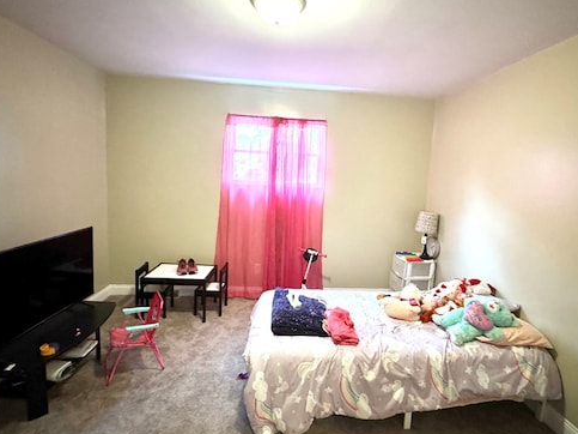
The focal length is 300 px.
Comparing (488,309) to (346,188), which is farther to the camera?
(346,188)

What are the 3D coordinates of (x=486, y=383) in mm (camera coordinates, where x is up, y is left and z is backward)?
(-1053, -1266, -1880)

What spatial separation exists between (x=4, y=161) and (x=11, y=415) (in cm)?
166

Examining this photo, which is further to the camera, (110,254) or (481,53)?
(110,254)

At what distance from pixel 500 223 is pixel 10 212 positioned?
381 cm

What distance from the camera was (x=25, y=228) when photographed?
250 cm

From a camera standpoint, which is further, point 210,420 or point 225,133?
point 225,133

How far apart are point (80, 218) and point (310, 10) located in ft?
9.51

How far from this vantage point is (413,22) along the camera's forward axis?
179 centimetres

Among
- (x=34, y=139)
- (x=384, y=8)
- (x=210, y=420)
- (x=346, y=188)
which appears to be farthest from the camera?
(x=346, y=188)

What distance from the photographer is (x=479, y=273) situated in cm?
272

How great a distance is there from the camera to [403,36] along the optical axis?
1.99 metres

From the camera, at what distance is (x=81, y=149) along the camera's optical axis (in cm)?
313

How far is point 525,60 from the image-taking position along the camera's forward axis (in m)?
2.19

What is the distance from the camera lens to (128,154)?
3.59 m

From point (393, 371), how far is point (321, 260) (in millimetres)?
2038

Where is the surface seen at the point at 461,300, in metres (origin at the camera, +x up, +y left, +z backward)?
(-0.67, -1.40, -2.38)

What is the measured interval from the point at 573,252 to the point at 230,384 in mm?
2513

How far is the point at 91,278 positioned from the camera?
279 centimetres

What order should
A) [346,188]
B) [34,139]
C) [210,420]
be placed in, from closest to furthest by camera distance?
[210,420]
[34,139]
[346,188]

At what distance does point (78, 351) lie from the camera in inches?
92.4

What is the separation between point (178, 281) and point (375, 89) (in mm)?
2958

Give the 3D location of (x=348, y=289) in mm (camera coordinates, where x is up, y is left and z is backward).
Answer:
(-933, -797, -3926)
